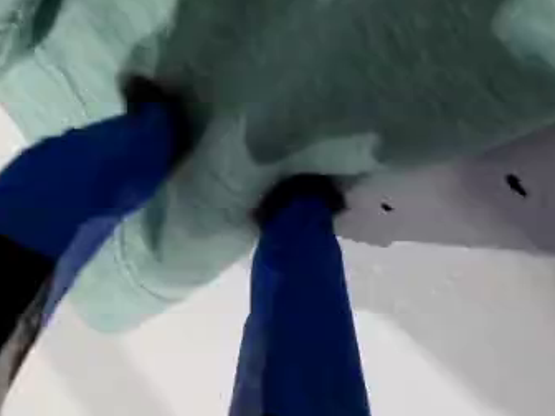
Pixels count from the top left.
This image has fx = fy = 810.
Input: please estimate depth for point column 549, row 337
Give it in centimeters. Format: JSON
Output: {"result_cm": 14.3}
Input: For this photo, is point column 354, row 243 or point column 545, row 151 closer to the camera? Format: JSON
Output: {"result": "point column 545, row 151"}
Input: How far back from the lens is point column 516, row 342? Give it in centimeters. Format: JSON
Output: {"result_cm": 14.8}
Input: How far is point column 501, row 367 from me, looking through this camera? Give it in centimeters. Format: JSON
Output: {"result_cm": 15.3}
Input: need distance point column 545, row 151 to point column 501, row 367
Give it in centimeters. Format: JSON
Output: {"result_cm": 4.7}
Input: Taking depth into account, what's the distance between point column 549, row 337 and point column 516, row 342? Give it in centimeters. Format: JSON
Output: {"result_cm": 0.7}
